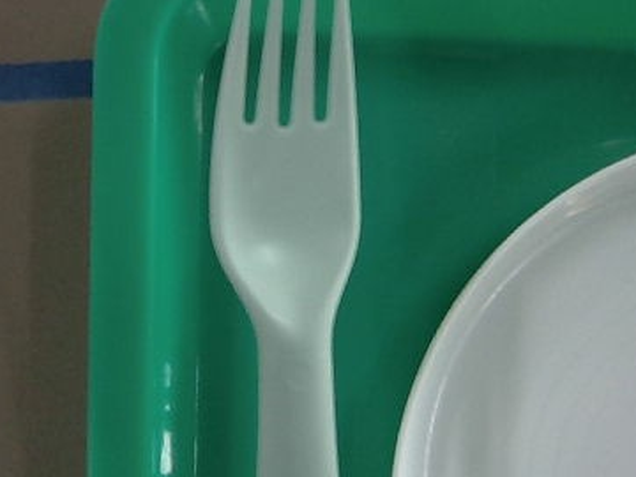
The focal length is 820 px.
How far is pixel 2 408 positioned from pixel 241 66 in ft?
0.36

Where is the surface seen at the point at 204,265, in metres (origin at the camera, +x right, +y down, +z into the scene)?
(-0.029, 0.007, 0.207)

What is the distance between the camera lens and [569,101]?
0.22 m

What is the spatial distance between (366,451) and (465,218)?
66mm

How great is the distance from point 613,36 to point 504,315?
0.07 meters

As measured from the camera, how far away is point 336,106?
0.537 feet

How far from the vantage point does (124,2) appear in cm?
16.9

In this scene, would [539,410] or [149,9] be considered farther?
[539,410]

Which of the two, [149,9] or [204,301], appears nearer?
[149,9]

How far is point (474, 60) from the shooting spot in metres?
0.21

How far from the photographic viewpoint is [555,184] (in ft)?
0.72

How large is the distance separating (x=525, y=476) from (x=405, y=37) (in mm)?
115

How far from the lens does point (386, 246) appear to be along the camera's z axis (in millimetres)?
215

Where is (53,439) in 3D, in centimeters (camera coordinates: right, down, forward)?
(-6.9, 5.2, 21.0)

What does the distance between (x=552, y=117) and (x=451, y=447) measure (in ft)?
0.29

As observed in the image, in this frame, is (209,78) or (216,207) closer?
(216,207)

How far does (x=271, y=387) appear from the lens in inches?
5.66

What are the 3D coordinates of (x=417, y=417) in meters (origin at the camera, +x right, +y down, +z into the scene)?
(0.023, 0.043, 0.201)

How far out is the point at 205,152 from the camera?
0.20 meters

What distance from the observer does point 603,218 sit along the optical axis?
210mm
